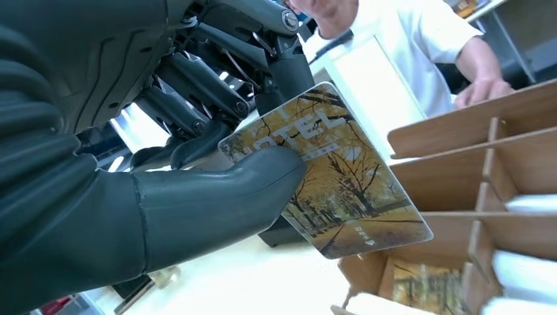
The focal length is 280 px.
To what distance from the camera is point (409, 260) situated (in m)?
0.240

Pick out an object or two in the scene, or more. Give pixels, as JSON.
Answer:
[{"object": "room key", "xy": [329, 170]}]
